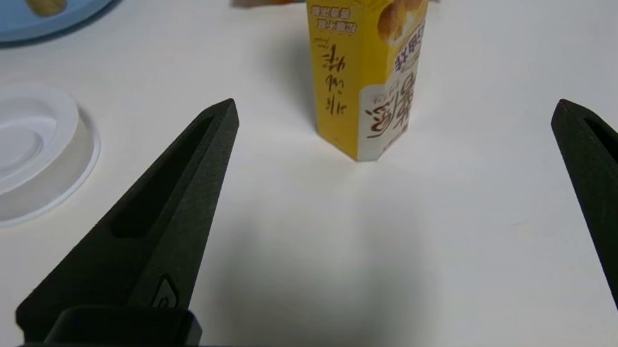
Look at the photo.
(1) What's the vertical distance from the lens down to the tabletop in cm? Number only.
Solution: 25.7
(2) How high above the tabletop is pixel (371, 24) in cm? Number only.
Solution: 12.6
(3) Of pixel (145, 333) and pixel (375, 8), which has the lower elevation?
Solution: pixel (375, 8)
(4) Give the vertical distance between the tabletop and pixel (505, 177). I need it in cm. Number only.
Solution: 0.0
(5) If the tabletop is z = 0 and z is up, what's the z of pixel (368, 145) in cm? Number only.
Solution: 2.0
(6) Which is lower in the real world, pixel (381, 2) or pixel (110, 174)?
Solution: pixel (110, 174)
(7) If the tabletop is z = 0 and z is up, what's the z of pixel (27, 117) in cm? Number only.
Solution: 1.9
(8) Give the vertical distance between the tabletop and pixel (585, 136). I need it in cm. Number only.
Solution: 18.1
